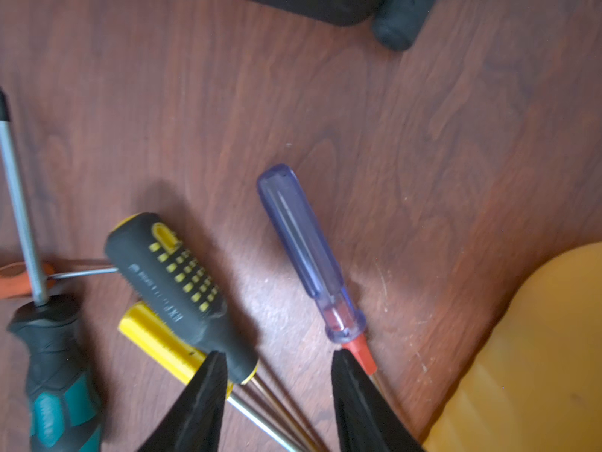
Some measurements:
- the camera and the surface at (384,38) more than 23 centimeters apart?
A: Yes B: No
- B
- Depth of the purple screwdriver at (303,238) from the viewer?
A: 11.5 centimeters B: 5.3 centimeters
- A
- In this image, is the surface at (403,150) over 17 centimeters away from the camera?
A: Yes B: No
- B
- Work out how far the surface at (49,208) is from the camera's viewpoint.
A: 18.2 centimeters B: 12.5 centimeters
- B
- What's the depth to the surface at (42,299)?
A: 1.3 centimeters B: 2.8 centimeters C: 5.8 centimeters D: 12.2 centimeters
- D
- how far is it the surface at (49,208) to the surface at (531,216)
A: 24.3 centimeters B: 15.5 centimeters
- A
